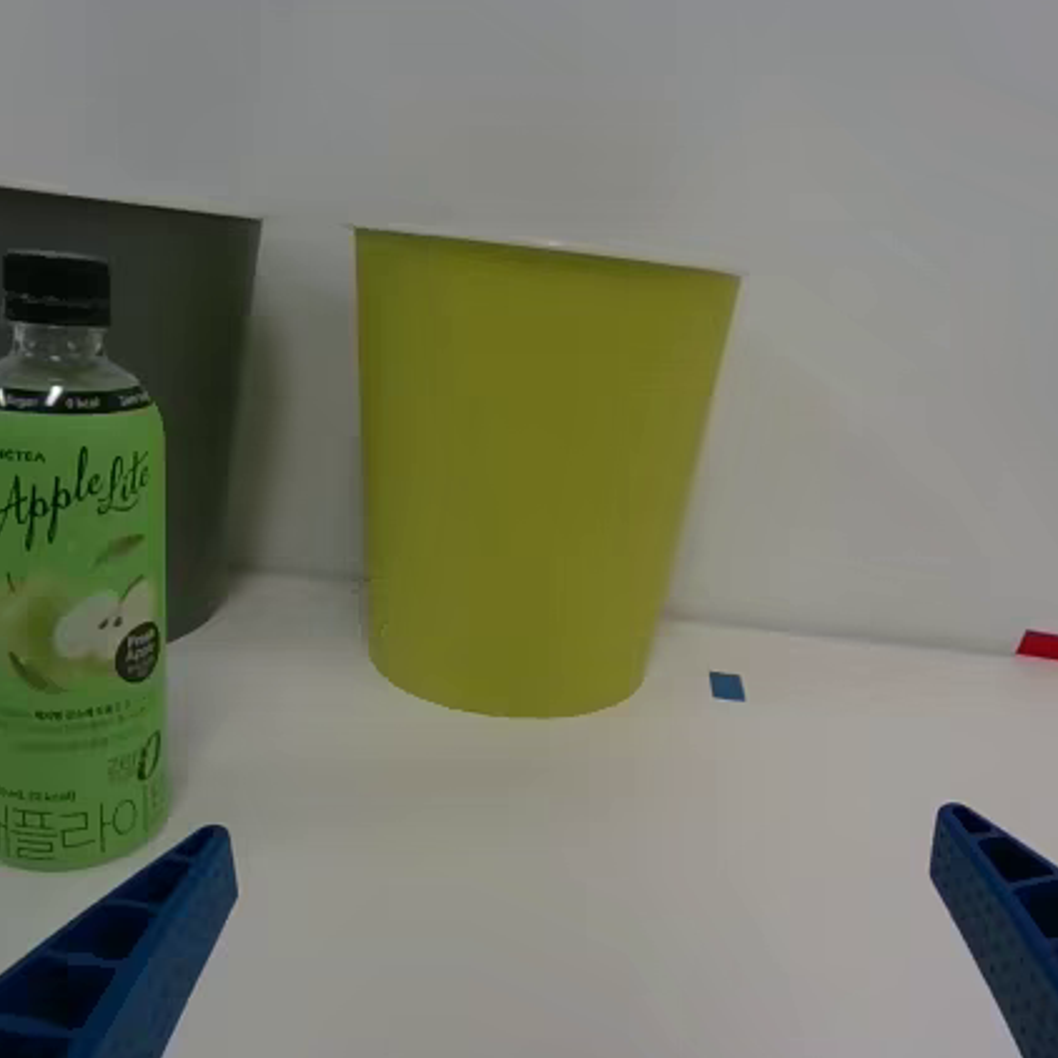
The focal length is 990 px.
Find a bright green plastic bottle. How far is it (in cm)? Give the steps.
Pixel: (71, 602)
Opposite edges: (77, 256), (77, 868)
Apparent span = 868 - 256 = 612 px
True span: about 20.6 cm
Distance from the camera = focal length * true span / apparent span = 990 * 20.6 / 612 = 33.3 cm
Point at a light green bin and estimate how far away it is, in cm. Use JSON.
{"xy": [535, 467], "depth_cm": 45.2}
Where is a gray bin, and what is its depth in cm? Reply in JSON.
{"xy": [199, 382], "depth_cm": 49.7}
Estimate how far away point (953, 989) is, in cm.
34.1
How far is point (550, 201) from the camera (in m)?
0.58
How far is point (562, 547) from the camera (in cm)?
47.1
